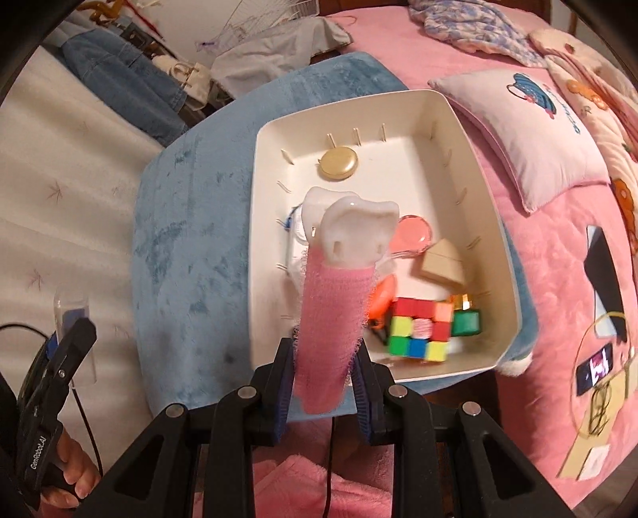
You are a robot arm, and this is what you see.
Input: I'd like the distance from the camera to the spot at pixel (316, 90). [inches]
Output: Approximately 14.6 in
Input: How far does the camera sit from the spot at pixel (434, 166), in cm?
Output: Approximately 28.0 cm
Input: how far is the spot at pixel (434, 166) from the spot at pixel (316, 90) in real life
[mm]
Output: Approximately 284 mm
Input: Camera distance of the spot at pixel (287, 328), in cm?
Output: Approximately 27.0 cm
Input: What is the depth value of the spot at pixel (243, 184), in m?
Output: Approximately 0.370 m
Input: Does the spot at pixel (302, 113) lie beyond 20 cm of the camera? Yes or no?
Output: Yes
